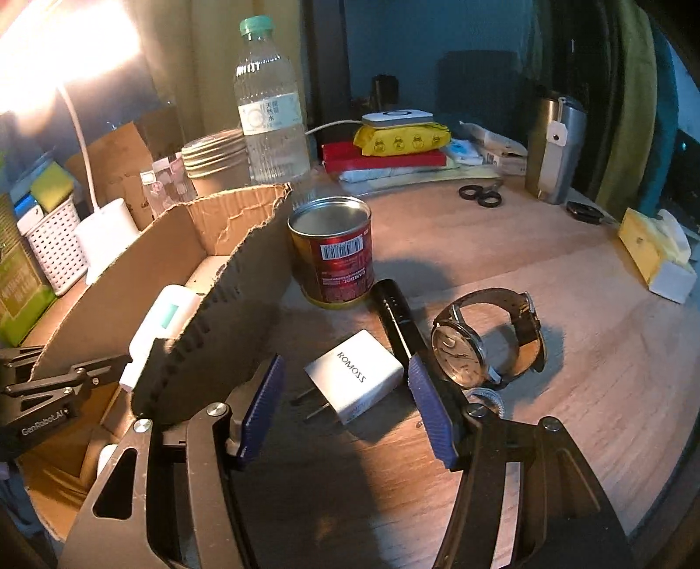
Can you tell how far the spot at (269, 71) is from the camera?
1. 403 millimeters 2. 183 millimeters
2
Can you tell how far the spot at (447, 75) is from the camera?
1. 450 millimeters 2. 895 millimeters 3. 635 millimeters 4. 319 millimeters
1
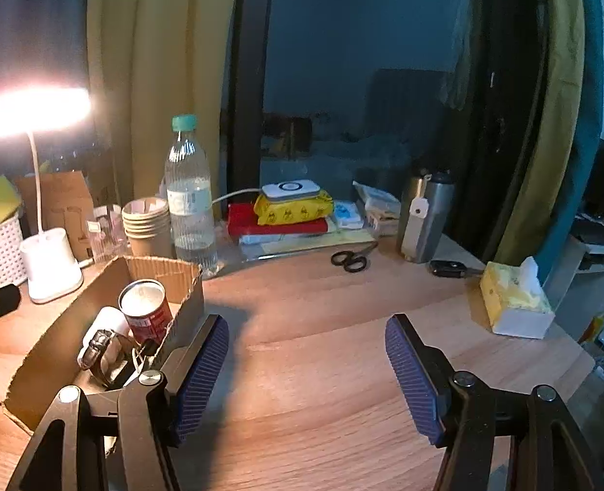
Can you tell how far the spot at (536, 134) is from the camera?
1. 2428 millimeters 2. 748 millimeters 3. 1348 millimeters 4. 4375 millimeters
2
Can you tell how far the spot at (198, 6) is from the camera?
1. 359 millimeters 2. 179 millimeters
1
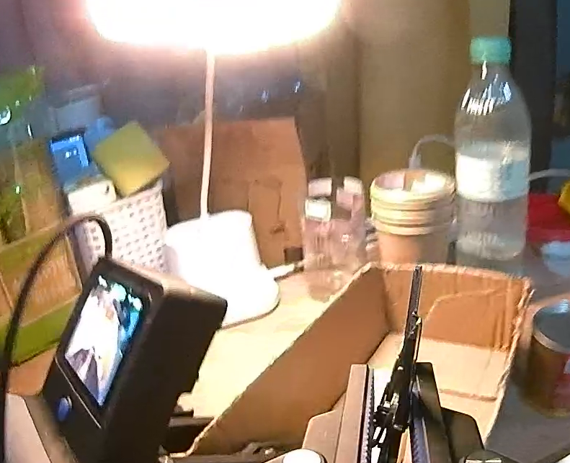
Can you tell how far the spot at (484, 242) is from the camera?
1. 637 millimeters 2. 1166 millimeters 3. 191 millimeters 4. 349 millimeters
4
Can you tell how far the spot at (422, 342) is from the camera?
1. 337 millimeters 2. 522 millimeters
1
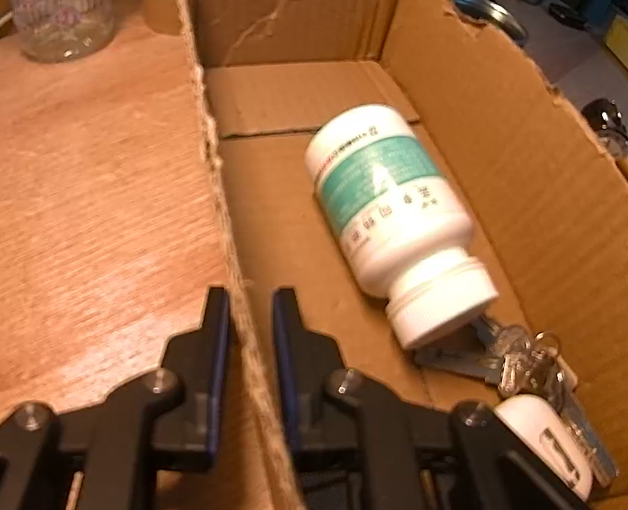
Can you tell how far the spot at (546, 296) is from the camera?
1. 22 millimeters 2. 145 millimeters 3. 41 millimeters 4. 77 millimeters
2
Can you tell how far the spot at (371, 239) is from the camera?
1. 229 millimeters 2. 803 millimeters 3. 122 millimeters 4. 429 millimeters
3
